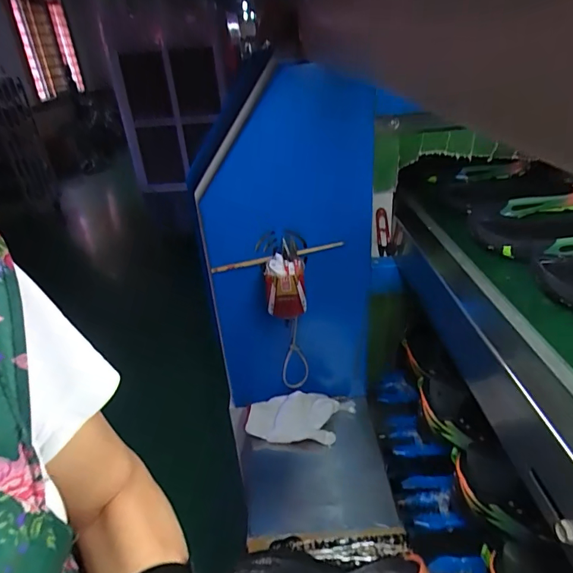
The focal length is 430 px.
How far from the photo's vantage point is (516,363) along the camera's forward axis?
0.419 m

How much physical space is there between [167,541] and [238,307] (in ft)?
1.693

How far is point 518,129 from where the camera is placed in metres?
0.628

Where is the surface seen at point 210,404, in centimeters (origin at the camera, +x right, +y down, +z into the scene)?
(-17.0, 26.3, 96.6)

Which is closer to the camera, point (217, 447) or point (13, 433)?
point (13, 433)

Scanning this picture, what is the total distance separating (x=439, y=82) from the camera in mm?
533

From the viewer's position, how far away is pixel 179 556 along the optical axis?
32.9cm

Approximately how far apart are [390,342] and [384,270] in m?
0.212

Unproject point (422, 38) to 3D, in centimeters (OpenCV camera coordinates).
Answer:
(13.2, -24.2, 42.2)

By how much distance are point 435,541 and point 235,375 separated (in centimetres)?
45.7

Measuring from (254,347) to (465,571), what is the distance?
19.42 inches

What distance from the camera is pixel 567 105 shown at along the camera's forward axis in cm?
57.7

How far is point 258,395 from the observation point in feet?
2.923

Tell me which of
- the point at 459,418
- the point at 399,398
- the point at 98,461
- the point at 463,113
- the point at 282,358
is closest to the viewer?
the point at 98,461

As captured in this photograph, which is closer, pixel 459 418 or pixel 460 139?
pixel 460 139

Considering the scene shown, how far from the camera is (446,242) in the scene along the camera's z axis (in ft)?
2.024

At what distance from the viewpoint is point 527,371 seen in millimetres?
404

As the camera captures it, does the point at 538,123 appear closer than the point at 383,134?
Yes

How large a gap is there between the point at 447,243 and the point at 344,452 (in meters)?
0.418

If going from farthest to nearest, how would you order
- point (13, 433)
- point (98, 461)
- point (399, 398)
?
point (399, 398), point (98, 461), point (13, 433)

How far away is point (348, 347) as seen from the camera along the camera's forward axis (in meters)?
0.890

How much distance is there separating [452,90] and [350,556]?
2.133 feet

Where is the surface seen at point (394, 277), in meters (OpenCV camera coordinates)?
(0.191, -0.016, 0.761)
